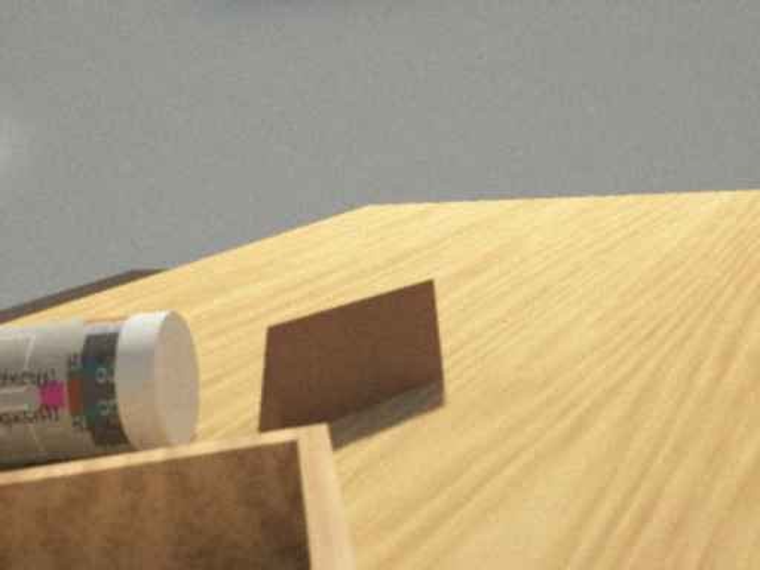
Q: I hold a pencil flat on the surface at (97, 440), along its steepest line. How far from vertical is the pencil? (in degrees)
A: roughly 31°
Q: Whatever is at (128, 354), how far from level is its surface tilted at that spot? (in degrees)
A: roughly 49°
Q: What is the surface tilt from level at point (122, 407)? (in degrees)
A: roughly 89°
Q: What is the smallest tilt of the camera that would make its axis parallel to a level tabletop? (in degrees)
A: roughly 12°
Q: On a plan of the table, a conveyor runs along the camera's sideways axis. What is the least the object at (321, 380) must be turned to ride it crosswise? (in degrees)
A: roughly 52°
